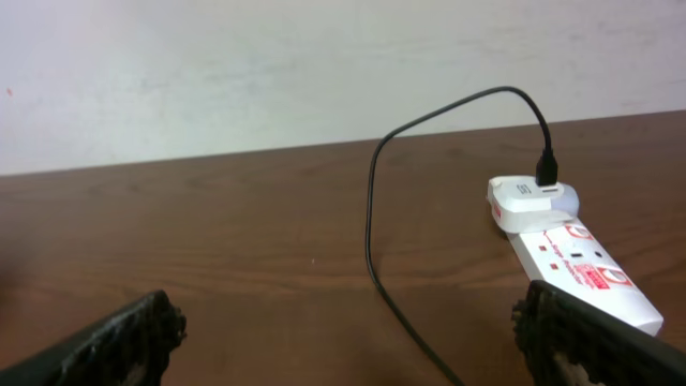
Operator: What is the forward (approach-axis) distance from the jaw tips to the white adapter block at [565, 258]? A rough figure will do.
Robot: 17 cm.
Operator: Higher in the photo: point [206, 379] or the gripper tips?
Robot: The gripper tips.
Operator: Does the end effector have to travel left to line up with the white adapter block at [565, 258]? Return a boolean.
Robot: False
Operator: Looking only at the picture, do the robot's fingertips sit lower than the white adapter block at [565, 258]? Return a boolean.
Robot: True.
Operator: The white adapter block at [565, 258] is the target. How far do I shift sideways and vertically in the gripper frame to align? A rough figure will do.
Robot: 19 cm to the right, 10 cm down.
